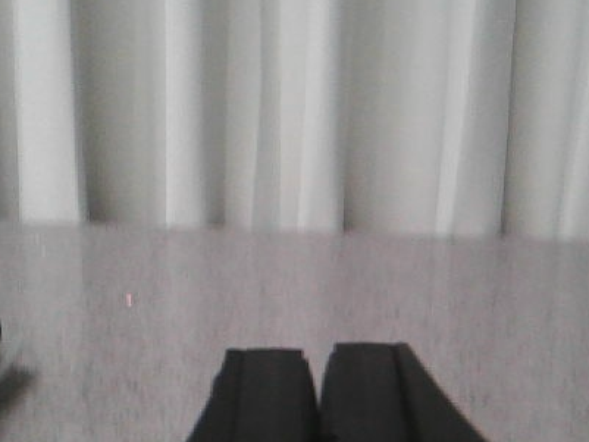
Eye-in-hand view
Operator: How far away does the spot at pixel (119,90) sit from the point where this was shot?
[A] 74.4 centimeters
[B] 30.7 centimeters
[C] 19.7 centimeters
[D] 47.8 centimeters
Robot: A
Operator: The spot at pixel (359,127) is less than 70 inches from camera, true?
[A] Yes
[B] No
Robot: A
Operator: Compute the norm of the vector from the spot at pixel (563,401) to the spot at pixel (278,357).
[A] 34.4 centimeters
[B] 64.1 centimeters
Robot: A
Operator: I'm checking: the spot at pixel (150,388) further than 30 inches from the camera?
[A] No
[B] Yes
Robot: A
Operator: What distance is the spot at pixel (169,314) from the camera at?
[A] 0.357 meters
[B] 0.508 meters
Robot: B
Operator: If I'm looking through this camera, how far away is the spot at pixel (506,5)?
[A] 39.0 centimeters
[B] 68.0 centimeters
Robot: B
